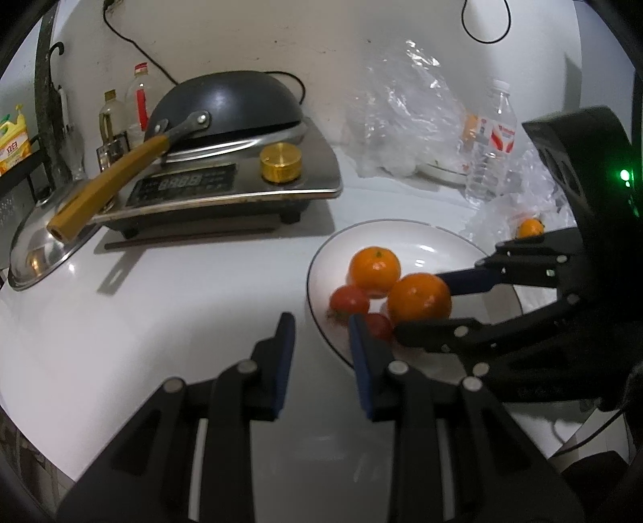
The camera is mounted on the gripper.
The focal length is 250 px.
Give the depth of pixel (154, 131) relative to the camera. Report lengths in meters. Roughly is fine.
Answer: 0.26 meters.
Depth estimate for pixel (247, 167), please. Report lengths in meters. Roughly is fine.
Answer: 0.23 meters.
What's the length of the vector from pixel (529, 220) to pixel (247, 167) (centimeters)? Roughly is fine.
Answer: 37 centimeters.
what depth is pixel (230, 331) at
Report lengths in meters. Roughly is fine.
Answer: 0.17 meters.
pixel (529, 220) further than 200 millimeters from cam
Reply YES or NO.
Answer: YES.
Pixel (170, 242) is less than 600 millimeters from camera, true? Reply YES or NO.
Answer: YES.
